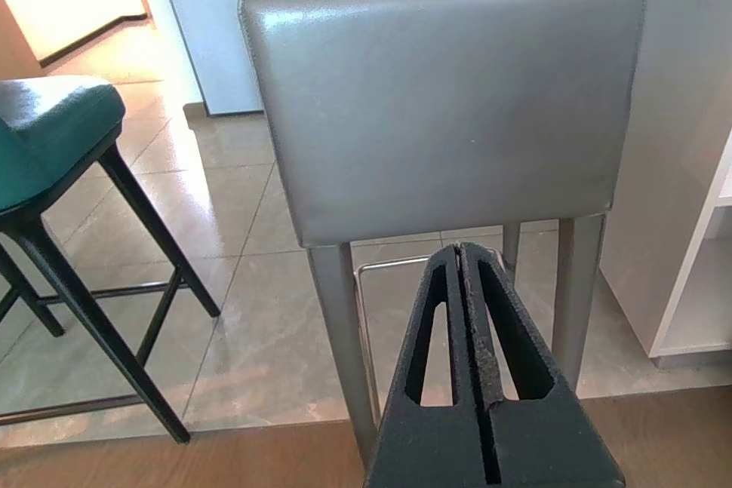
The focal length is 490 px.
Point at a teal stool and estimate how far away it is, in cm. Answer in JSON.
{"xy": [27, 130], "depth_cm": 66.1}
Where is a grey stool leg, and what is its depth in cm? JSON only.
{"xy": [580, 231], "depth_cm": 61.8}
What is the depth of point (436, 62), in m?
0.462
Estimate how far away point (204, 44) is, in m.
2.119
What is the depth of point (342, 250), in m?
0.598
